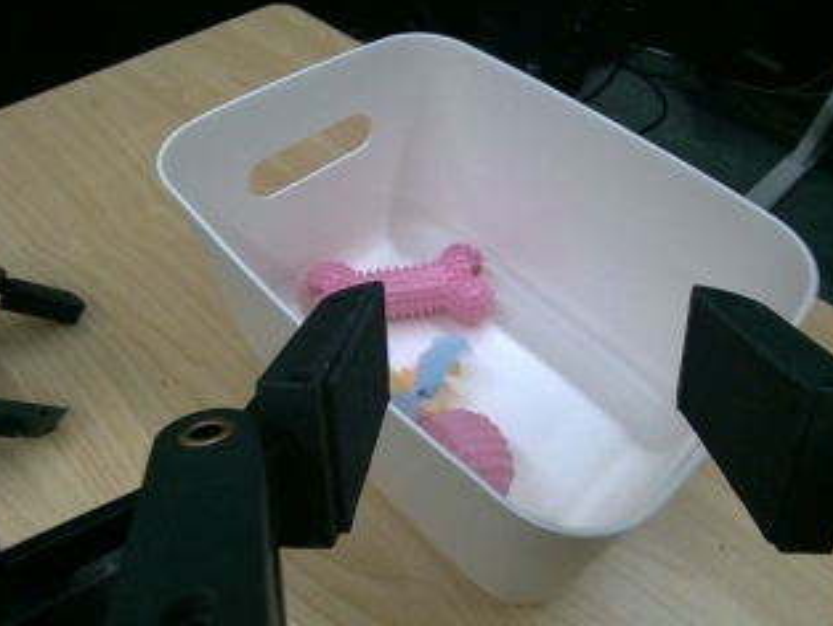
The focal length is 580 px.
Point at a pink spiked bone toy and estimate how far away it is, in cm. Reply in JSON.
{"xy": [436, 287], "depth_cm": 36.2}
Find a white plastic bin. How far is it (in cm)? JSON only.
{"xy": [489, 168], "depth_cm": 36.5}
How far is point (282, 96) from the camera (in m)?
0.292
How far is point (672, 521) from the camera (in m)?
0.317
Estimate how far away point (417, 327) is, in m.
0.376
